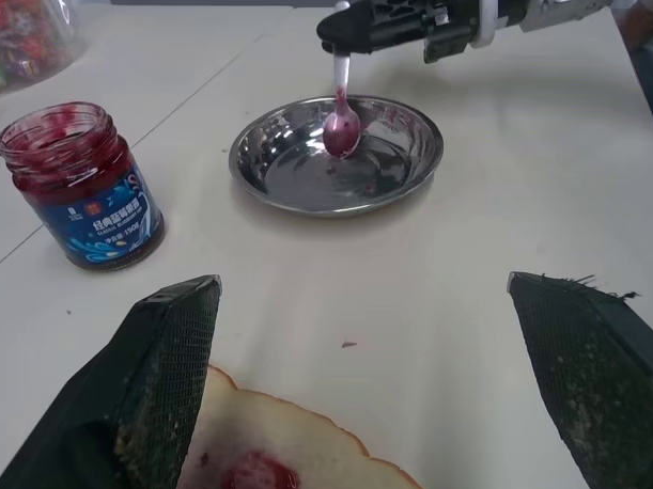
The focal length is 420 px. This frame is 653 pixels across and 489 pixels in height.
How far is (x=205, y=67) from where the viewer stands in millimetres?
467

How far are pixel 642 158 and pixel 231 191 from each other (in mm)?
275

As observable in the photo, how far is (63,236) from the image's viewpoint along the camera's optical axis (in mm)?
224

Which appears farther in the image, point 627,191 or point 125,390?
point 627,191

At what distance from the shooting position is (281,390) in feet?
0.592

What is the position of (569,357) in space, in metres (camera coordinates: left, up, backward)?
(-0.044, -0.020, -0.075)

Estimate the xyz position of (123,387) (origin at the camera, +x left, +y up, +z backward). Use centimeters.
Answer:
(2.9, -2.0, -6.0)

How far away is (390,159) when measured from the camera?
290 millimetres

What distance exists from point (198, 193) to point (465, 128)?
0.663 feet

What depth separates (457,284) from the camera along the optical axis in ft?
0.703

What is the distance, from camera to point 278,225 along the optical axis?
260mm

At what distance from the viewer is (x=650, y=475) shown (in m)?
0.058

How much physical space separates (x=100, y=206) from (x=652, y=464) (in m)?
0.230

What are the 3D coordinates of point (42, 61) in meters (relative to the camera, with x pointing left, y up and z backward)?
(0.320, 0.207, -0.478)

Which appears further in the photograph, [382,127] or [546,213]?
[382,127]

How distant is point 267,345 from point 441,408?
8.2cm

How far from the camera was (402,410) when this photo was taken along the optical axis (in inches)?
6.67

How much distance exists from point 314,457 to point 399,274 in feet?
0.340

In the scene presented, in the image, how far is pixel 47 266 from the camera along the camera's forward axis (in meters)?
0.253

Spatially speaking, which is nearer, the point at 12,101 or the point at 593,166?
the point at 593,166

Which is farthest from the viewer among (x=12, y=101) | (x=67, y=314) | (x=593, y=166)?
(x=12, y=101)

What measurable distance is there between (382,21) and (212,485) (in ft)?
0.945

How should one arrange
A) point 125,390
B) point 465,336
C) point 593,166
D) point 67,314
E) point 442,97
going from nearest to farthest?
point 125,390 → point 465,336 → point 67,314 → point 593,166 → point 442,97
